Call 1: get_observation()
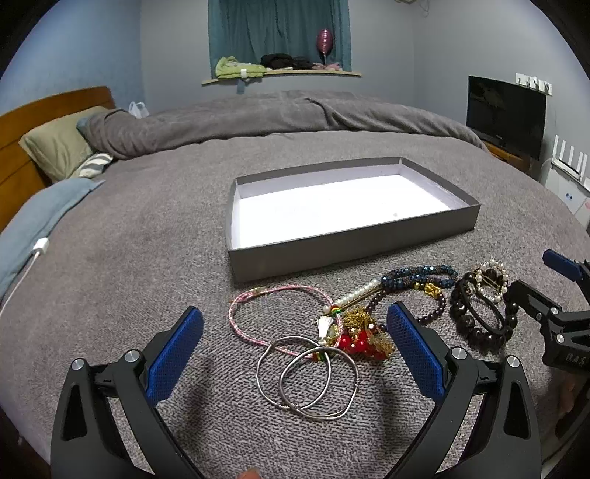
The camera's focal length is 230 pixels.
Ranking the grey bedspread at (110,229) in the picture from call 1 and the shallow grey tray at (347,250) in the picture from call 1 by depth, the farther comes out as the grey bedspread.
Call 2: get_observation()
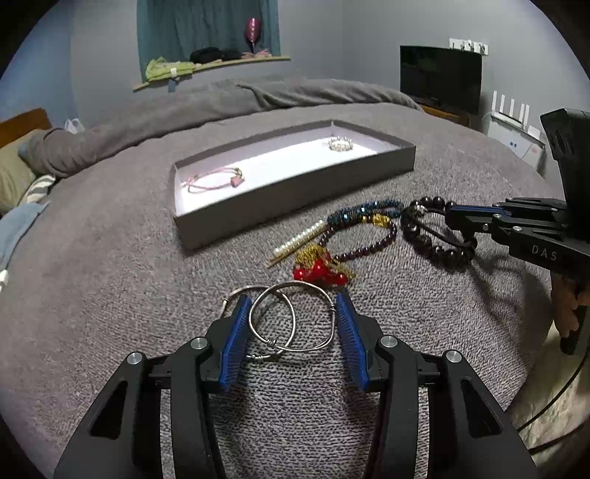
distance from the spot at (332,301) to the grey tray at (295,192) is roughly 10.7 centimetres
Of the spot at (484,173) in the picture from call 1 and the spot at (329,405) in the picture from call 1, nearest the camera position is the spot at (329,405) in the picture from call 1.
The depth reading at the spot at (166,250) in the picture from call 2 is 18.9 centimetres.
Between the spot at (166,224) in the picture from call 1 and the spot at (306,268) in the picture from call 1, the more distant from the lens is the spot at (166,224) in the picture from call 1.
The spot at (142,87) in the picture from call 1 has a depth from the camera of 149.8 centimetres.
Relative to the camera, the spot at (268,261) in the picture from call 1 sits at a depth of 18.3 centimetres.
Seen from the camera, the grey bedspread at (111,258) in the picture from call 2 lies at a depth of 18.6 centimetres.
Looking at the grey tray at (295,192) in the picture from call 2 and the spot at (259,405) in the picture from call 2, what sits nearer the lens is the spot at (259,405) in the picture from call 2.
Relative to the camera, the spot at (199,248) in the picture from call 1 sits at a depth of 24.5 centimetres.
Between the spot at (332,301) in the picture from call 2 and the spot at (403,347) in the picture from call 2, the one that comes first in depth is the spot at (403,347) in the picture from call 2.
